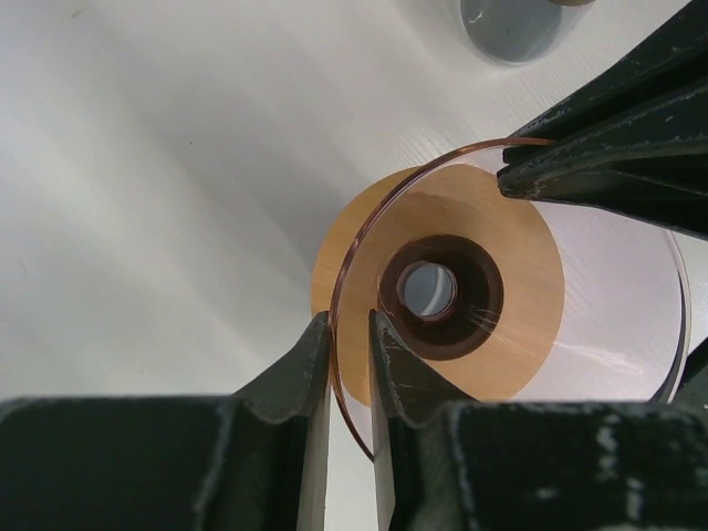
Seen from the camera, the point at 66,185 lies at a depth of 30.5 cm.
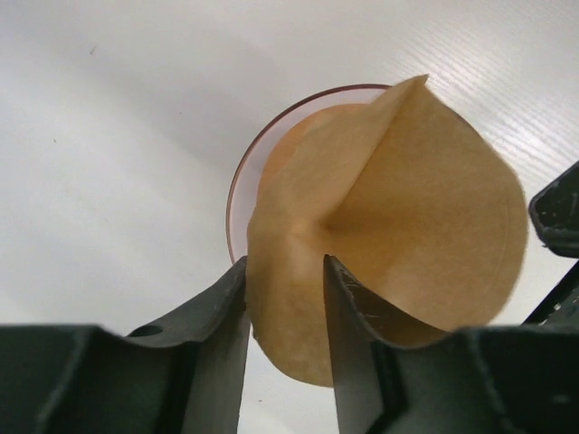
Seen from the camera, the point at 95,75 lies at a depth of 36.8 cm.
